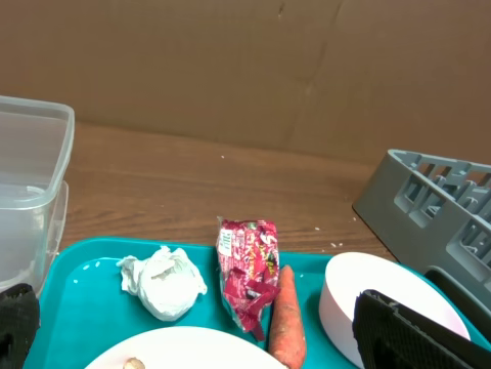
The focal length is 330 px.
### Looking at the image, is the white tissue situated on the gripper's left or right?
The white tissue is positioned to the gripper's left.

### Give the distance from the end effector fingertips to the white bowl located at (x=358, y=272). [centimetres]
From the end effector fingertips to the white bowl located at (x=358, y=272) it is 30.0 cm.

### Tell me how far the end effector's fingertips are from the red crinkled snack wrapper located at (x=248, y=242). [centimetres]
Right now, the red crinkled snack wrapper is 25.8 cm from the gripper tips.

### Along the gripper's forward direction, how far do the fingertips have left to the white tissue, in centimetres?
The along-axis distance from the fingertips to the white tissue works out to 14.8 cm.

